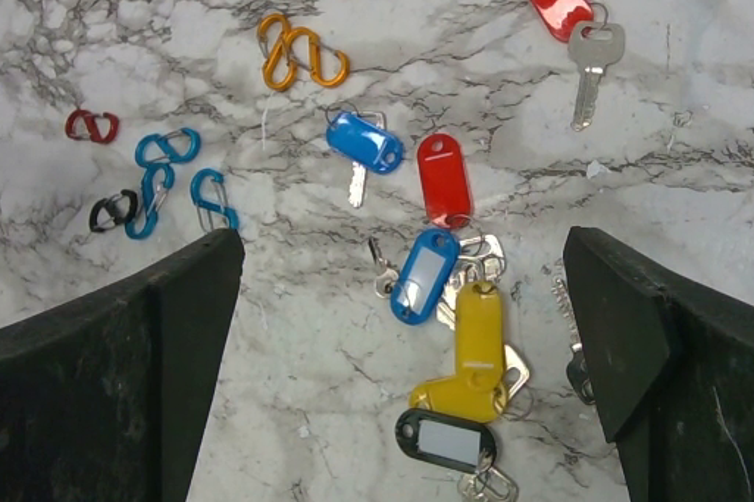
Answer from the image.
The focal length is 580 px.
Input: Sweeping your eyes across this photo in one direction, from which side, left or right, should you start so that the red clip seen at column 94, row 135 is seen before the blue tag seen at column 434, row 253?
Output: left
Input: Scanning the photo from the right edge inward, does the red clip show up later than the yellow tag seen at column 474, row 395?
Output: yes
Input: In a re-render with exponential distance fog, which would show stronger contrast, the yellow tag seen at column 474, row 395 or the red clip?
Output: the yellow tag
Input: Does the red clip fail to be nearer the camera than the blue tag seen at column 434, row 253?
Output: yes
